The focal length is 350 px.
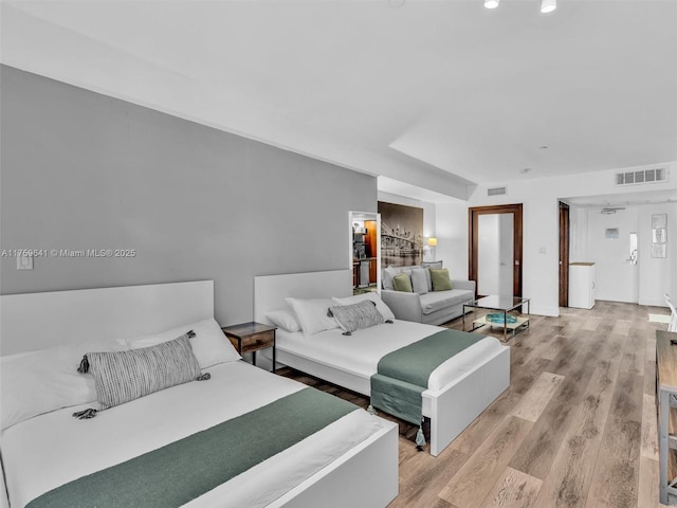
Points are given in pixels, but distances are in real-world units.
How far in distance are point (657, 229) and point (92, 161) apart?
31.1ft

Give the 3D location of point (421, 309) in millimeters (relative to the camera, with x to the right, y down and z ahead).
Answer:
(1178, 788, 4984)

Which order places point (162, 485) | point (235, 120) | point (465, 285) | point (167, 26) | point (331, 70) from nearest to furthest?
1. point (162, 485)
2. point (167, 26)
3. point (331, 70)
4. point (235, 120)
5. point (465, 285)

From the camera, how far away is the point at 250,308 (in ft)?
11.7

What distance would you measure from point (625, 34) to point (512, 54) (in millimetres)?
621

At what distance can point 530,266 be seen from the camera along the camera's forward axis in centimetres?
665

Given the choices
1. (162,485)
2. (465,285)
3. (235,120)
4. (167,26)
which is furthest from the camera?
(465,285)

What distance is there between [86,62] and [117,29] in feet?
1.20

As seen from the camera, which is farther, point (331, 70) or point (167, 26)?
point (331, 70)

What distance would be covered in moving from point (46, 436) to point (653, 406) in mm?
4253

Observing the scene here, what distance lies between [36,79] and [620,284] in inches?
395

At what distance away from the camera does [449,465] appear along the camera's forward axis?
2.21m

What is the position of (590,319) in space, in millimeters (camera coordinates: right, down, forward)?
(4456, 1149, 6207)

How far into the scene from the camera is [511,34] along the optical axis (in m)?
2.16

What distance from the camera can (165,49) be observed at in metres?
2.37

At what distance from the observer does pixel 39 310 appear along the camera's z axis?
2.22 metres

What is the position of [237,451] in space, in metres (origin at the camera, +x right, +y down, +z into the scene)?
(-0.44, 0.87, 1.54)

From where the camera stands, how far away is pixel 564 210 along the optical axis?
7109 millimetres

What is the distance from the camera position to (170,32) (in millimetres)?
2180

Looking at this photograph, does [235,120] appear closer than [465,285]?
Yes

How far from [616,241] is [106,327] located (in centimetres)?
950

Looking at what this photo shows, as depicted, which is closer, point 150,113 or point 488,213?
point 150,113

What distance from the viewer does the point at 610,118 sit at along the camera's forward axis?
11.6ft
